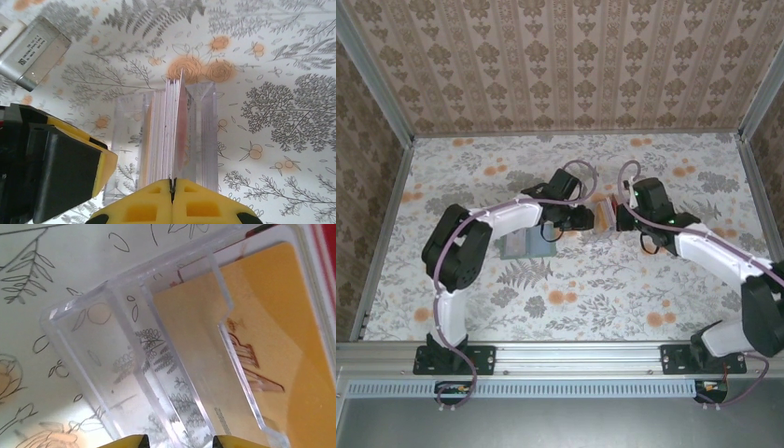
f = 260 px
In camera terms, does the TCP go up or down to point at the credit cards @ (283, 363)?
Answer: up
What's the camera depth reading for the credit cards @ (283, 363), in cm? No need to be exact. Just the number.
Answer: 9
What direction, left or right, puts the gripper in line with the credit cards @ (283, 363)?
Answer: right
